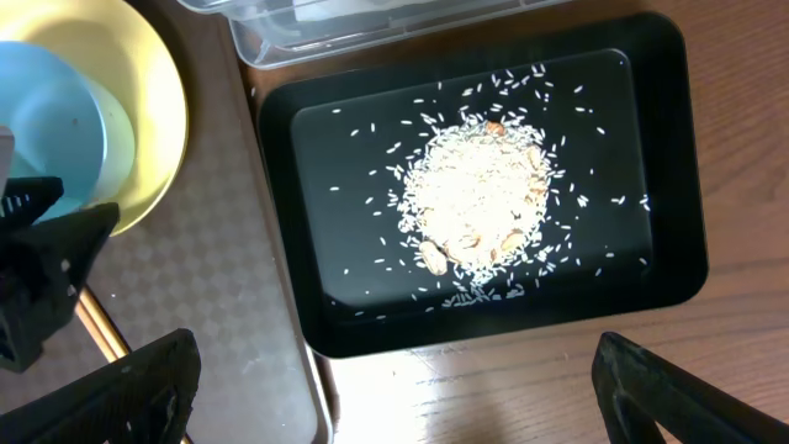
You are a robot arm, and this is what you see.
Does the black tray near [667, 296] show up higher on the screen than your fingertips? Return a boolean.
True
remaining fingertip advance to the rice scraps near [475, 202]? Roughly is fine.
200 millimeters
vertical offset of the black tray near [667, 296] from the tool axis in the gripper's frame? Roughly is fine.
89 millimeters down
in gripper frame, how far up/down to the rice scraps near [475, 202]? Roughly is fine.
39 millimeters down
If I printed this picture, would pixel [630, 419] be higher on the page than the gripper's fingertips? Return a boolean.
False
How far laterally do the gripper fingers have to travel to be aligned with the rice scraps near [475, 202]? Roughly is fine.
60 millimeters right
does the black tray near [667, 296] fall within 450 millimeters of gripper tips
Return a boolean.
True
